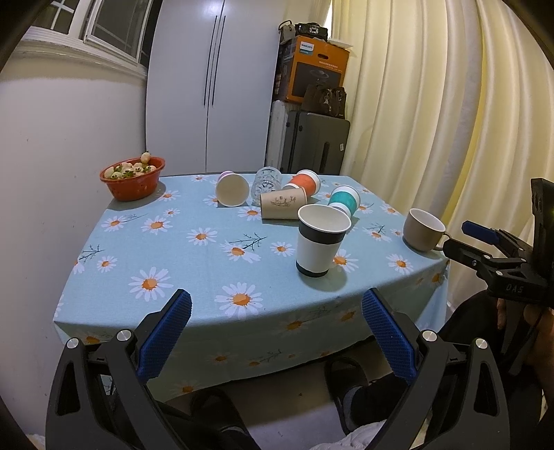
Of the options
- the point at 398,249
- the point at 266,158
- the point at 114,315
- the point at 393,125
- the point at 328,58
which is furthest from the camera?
the point at 266,158

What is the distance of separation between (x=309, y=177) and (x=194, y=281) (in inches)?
14.46

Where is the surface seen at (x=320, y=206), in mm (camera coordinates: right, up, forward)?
(65, 39, 319)

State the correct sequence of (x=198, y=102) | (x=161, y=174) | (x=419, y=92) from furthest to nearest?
(x=161, y=174)
(x=198, y=102)
(x=419, y=92)

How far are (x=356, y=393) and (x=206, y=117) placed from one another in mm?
1812

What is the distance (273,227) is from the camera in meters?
0.419

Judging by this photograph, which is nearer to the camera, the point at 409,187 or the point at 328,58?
the point at 409,187

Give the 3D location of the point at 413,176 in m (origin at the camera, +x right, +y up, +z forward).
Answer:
(0.721, 0.296, 0.945)

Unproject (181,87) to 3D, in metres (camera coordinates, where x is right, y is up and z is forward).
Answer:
(-0.723, 1.082, 1.215)

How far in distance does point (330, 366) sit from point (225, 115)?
67.26 inches

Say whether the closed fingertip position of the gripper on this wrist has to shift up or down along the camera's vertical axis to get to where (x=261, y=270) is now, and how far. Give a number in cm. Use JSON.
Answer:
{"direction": "down", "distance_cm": 2.3}

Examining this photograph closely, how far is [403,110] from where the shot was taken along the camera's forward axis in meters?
0.917

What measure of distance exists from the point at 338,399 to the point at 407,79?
148.6 cm

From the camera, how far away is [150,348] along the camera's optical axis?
0.063m

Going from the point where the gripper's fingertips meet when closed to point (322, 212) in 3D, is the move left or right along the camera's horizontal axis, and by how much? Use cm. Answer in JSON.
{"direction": "right", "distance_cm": 6.6}

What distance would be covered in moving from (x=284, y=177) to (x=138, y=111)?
132.9cm

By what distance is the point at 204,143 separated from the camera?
1.536 metres

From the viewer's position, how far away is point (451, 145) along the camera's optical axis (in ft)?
2.122

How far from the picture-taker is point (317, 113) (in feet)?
4.064

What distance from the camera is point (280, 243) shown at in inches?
14.96

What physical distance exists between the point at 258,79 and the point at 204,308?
171.2cm

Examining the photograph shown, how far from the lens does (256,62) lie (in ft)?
4.176

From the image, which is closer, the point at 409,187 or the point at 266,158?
the point at 409,187

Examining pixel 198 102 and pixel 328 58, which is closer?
pixel 328 58

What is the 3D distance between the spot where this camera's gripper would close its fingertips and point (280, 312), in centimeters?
14.5

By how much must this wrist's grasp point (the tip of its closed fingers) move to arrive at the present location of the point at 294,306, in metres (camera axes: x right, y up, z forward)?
(0.022, -0.063, 0.137)

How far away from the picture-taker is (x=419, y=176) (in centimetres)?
90.4
